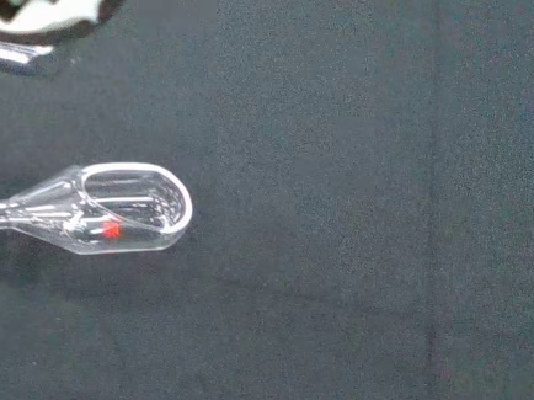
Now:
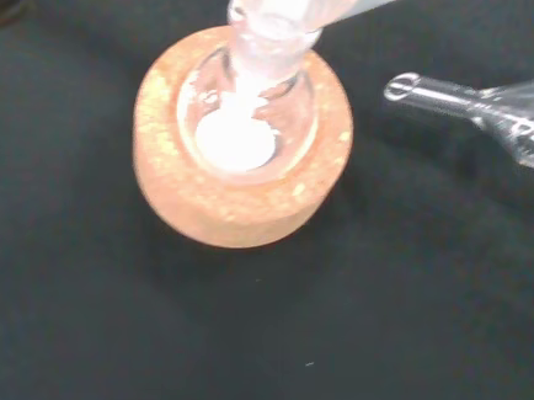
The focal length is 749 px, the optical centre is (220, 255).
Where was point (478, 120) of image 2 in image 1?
[16, 226]
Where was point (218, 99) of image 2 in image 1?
out of view
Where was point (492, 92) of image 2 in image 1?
[19, 197]
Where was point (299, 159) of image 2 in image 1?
out of view
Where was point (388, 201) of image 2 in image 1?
out of view
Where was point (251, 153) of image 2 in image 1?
out of view
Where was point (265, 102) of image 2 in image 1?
out of view
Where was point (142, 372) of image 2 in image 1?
out of view
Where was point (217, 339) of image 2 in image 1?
out of view
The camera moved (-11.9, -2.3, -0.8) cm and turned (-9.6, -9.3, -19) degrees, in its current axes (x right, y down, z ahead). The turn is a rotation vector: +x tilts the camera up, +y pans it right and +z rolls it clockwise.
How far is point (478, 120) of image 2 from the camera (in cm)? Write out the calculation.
Match in image 1: (16, 226)
Lens distortion: small
Without the rotation = (16, 226) rotated by (9.6, 9.3, 19) degrees = (178, 57)
Shift in x = 178 - 478 = -300 px
Pixels from centre = 178 - 220 = -42 px
Depth = (focal length · move right - pixels from centre · move ahead) / shift = (749 · (-11.9) - (-42) · (-0.8)) / (-300) = (-8913.1 - 33.6) / (-300) = -8946.7 / (-300) = 29.8 cm
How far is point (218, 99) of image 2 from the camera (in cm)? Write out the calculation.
Match in image 1: out of view, so can't triangulate
Depth by eye ≈ 25.3 cm
